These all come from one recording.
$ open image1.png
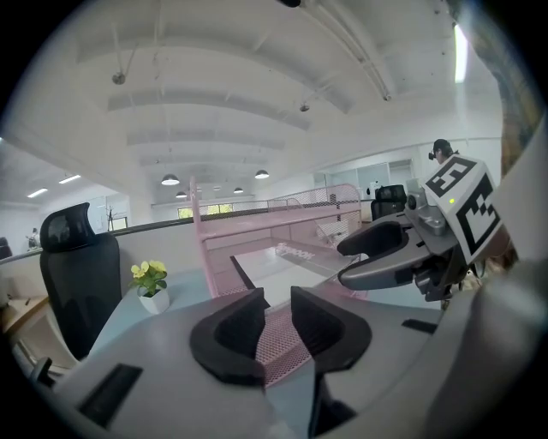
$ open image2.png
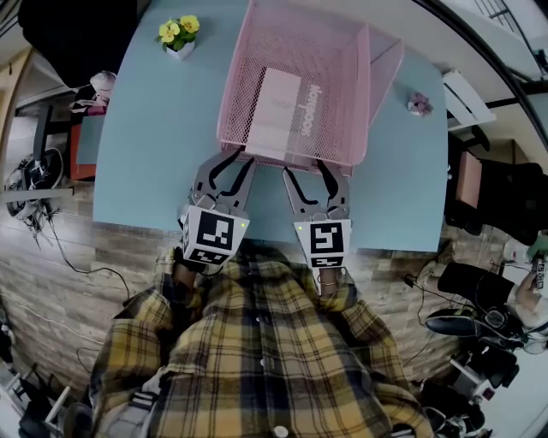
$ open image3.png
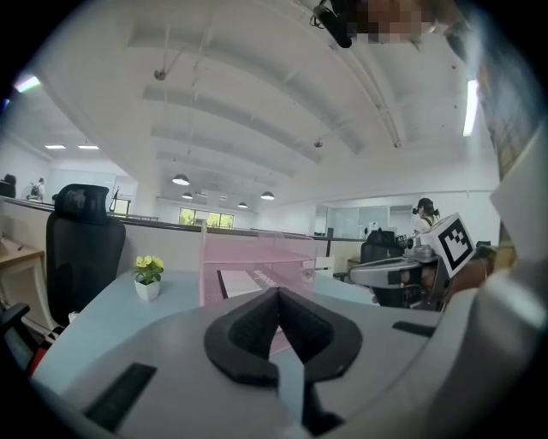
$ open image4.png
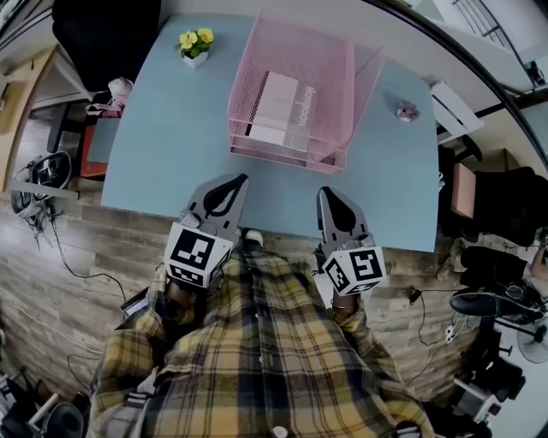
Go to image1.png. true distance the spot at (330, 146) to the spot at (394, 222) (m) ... 4.10
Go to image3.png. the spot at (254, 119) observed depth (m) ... 2.60
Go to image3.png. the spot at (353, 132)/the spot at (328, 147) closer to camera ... spot at (353, 132)
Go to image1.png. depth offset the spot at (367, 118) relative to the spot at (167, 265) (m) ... 1.82
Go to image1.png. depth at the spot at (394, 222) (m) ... 0.14
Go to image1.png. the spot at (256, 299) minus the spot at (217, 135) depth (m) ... -3.11
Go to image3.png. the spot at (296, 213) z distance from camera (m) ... 5.15
